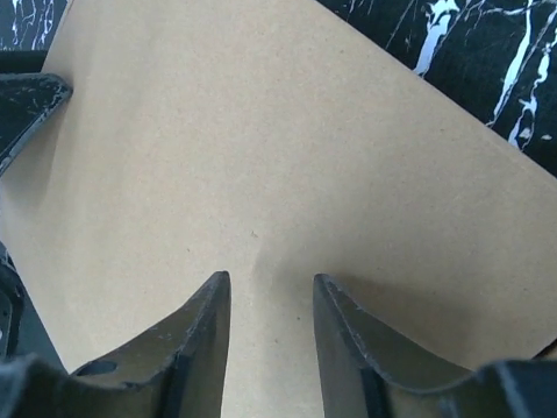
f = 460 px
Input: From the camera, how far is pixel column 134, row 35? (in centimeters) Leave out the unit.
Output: 20.5
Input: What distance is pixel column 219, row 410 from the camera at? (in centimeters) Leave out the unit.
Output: 11.7
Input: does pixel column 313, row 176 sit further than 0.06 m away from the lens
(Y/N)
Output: Y
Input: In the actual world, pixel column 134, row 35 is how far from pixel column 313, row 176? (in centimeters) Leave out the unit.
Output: 11.4
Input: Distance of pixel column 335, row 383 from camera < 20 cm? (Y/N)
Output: Y
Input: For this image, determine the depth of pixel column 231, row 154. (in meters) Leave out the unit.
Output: 0.173
